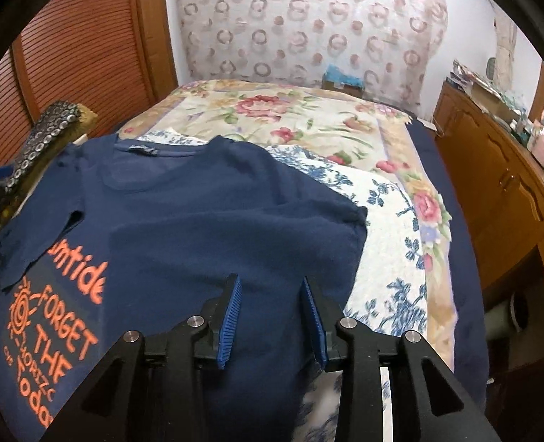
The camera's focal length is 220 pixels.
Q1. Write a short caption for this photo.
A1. Gripper above dark blue fabric on patterned bedding

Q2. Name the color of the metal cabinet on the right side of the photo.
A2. It's brown, and it looks wooden, not metal.

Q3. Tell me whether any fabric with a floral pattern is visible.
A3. Yes, there is floral fabric.

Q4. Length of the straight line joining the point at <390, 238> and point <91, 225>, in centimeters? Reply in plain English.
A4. Roughly 27.0 cm in a straight line.

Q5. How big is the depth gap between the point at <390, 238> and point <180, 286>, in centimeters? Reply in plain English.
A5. It's 2.9 cm farther away.

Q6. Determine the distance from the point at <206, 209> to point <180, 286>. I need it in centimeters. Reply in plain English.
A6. Roughly 6.4 cm.

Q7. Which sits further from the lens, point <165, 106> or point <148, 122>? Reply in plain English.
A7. Point <165, 106> is further.

